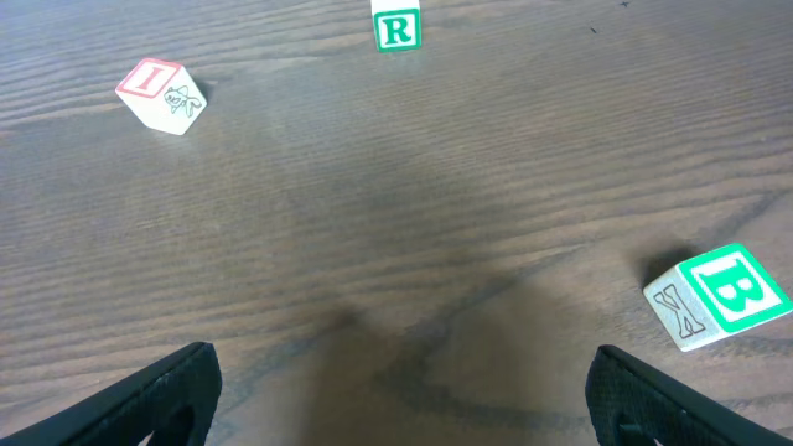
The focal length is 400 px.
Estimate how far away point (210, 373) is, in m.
0.096
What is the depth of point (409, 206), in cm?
21.3
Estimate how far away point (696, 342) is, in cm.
15.7
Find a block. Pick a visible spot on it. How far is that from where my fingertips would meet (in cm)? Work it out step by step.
Where the fingertips would meet: at (395, 365), depth ≈ 9.5 cm
Block: at (716, 296), depth ≈ 14.7 cm
Forward = object depth − fingertip depth = 14.7 − 9.5 = 5.2 cm
Right of the fingertips ≈ 11.9 cm
Down from the fingertips ≈ -0.6 cm
Distance = √(forward² + right² + down²) = √(5.2² + 11.9² + (-0.6)²) = 13.0 cm
